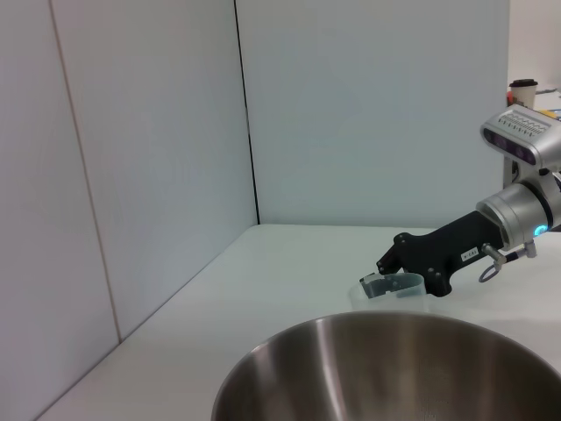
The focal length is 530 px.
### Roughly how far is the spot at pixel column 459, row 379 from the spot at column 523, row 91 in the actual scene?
65.4 in

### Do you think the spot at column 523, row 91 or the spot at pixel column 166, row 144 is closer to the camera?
The spot at pixel column 166, row 144

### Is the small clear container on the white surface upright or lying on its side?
Upright

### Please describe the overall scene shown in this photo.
A robotic arm with a black gripper reaches in from the right towards a small clear container on a white surface. A large, shiny metallic container stands in the foreground, and pale panels enclose the area at the left and back. A cup with a dark lid is partly visible in the background at the upper right.

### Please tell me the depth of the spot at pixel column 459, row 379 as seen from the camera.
15.3 in

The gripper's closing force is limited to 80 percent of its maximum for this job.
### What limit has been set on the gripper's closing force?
The gripper's closing force is limited to 80 percent of its maximum.

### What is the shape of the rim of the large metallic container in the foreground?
Round and curved

